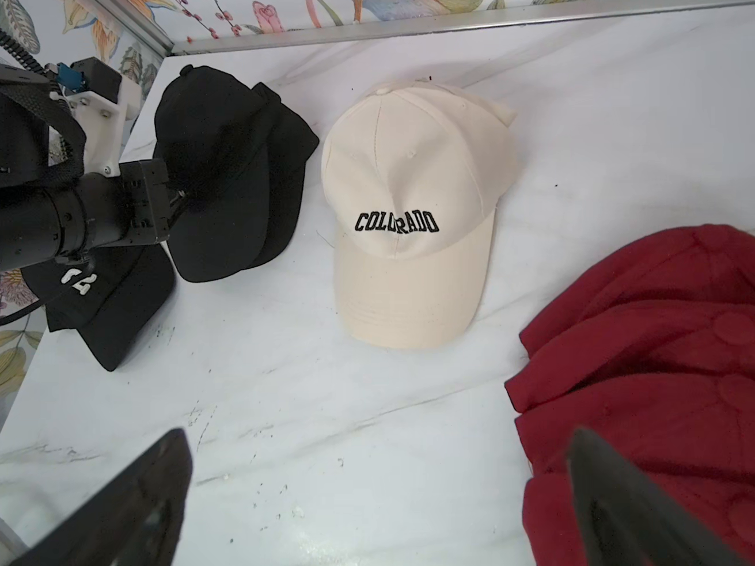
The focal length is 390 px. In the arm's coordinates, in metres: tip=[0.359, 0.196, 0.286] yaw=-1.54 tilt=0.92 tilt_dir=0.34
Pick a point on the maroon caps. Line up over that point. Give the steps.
Maroon caps: pixel (705, 411)
Where the gripper would land: (500, 423)
Offset right in the picture: about 0.110 m
Offset up in the picture: about 0.010 m
Picture right, in the arm's axes = (cos(yaw), sin(yaw)) = (cos(-1.54), sin(-1.54)) = (0.031, -1.000)
Picture up, in the arm's axes = (-sin(yaw), cos(yaw)) = (1.000, 0.031)
Move = offset right * picture right + offset up * picture up = 0.110 * (0.031, -1.000) + 0.010 * (1.000, 0.031) = (0.013, -0.110) m
New position = tip + move = (0.359, 0.196) + (0.013, -0.110) = (0.372, 0.086) m
Length of the move = sqrt(0.013^2 + (-0.110)^2) = 0.111 m
Already lined up (within 0.02 m)? 0.111 >= 0.02, so no
